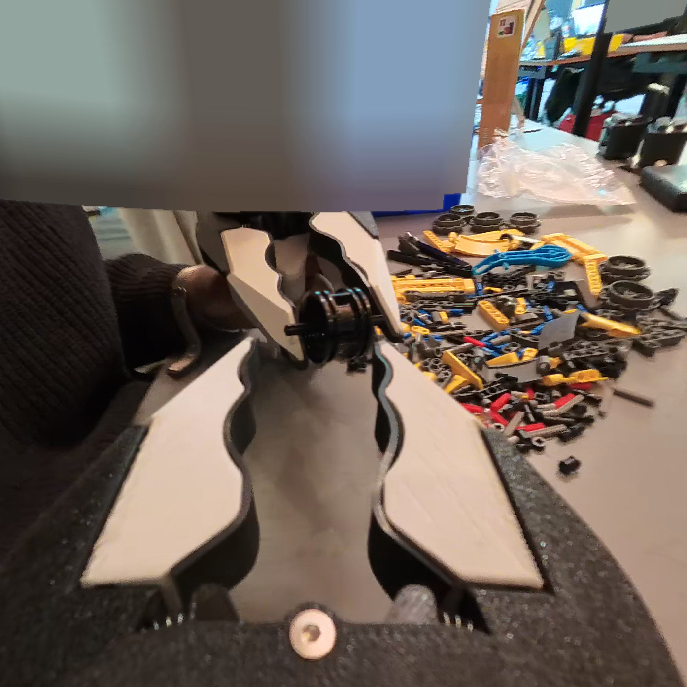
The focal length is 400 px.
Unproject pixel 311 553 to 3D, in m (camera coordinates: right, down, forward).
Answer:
(-0.016, 0.104, 0.183)

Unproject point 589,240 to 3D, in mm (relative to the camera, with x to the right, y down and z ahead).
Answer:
(265, -107, 463)

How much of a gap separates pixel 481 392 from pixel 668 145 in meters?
0.60

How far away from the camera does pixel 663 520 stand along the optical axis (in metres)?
0.19

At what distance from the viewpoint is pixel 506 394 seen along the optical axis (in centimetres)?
25.6

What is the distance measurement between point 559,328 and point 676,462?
111 millimetres

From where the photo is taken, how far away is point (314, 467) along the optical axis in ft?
0.75

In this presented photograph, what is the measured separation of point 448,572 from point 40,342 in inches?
9.26

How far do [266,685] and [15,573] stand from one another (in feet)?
0.15

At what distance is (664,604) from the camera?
0.515 ft

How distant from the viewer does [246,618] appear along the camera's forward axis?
0.16m

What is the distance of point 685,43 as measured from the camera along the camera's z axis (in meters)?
2.24

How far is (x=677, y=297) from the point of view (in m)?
0.35

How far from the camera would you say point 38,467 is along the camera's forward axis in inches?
8.02

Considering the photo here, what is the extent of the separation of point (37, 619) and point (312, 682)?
0.133ft

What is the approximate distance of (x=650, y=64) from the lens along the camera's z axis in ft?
8.38

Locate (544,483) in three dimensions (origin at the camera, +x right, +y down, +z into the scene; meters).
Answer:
(0.040, 0.029, 0.079)
